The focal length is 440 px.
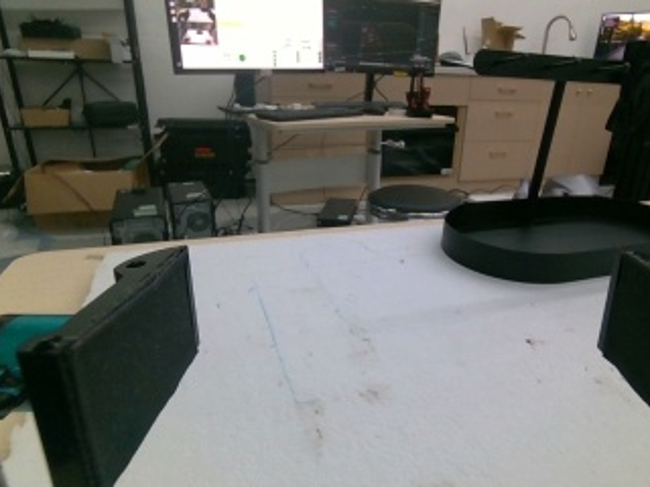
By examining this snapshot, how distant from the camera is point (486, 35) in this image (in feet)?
9.65

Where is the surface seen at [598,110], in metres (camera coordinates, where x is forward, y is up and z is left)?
(3.085, 0.975, -2.002)

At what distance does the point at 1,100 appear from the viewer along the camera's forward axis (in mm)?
2479

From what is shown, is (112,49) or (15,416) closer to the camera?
(15,416)

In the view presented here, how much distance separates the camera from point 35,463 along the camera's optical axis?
21.7 cm

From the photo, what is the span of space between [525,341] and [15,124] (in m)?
3.04

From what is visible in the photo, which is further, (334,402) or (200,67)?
(200,67)

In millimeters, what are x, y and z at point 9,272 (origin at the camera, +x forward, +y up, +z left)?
(453, -29, 310)

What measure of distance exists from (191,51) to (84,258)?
51.07 inches

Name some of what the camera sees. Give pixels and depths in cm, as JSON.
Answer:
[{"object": "screens", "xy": [244, 33], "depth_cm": 163.8}]

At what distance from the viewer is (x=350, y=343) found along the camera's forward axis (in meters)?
0.31

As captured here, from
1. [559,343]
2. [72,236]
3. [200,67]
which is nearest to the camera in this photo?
[559,343]

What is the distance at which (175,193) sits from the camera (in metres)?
1.79

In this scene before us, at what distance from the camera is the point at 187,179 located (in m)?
2.71

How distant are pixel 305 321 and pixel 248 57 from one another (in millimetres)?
1561

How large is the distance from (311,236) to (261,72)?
140.0 cm

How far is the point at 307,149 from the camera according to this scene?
2.48m

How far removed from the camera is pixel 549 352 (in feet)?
0.96
